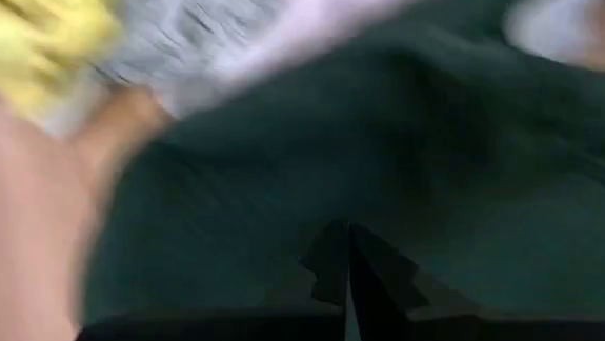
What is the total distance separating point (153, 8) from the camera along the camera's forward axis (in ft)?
0.708

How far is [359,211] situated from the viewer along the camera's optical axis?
0.625 feet

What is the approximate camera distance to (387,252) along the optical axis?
8.1cm

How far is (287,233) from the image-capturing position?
0.616 ft

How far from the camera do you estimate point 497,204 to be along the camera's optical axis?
0.606 ft

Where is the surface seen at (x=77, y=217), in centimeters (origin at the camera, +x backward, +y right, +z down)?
(-22.3, -14.5, 3.0)

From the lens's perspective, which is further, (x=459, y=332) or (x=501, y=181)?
(x=501, y=181)

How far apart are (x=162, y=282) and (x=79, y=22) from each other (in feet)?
0.542

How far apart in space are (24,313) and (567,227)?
320 mm

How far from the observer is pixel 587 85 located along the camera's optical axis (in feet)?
0.619

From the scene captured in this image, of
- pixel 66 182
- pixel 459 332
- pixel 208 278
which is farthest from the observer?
pixel 66 182

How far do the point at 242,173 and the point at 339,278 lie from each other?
0.135 m

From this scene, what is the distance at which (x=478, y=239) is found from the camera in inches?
7.10

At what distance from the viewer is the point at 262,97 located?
19.8 cm

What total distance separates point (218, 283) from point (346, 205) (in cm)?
8.1

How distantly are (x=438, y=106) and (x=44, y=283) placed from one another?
10.33 inches

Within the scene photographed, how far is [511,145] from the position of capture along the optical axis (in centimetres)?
18.8

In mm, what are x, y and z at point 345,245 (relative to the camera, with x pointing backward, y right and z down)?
(-85, 11, 19)

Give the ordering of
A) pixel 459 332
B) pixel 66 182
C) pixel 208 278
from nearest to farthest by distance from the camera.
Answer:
1. pixel 459 332
2. pixel 208 278
3. pixel 66 182

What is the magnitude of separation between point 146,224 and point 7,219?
0.374 feet

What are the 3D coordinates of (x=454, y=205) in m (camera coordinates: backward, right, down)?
(-0.187, 0.085, 0.020)
